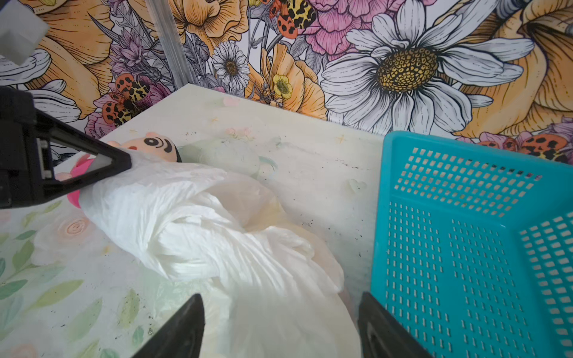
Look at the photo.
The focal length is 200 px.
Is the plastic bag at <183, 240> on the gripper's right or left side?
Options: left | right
left
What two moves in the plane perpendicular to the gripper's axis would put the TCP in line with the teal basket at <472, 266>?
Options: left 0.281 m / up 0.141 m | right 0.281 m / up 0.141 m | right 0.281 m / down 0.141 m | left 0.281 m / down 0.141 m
right 0.281 m / down 0.141 m
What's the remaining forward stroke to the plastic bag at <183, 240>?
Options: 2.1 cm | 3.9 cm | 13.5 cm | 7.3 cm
7.3 cm
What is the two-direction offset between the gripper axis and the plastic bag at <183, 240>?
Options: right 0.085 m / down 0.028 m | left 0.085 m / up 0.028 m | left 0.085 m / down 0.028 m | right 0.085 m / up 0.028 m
left 0.085 m / down 0.028 m
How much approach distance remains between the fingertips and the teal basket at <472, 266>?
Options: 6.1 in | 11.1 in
6.1 in
